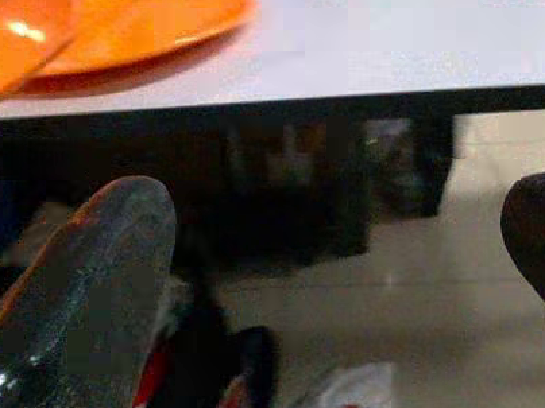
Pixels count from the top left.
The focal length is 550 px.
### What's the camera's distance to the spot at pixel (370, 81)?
Somewhere near 28.1 centimetres.

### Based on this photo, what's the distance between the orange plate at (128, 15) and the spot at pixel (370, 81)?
My estimate is 22.0 centimetres.

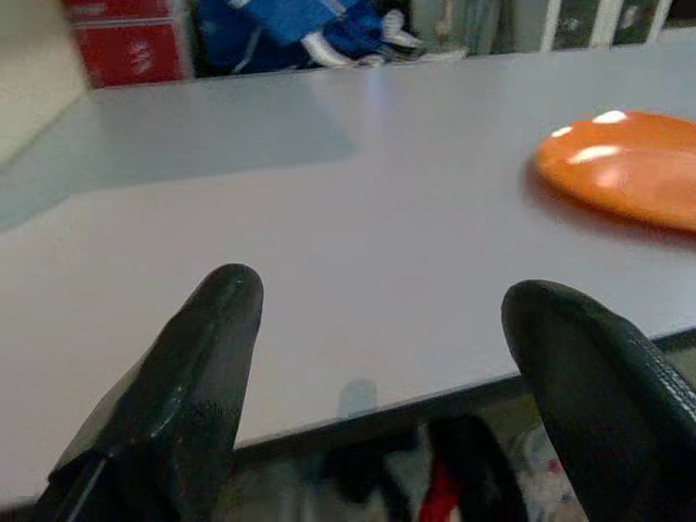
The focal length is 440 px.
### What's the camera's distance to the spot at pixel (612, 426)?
Somewhere near 6.7 centimetres.

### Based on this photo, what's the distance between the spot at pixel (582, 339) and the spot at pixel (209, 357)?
My estimate is 6.1 centimetres.

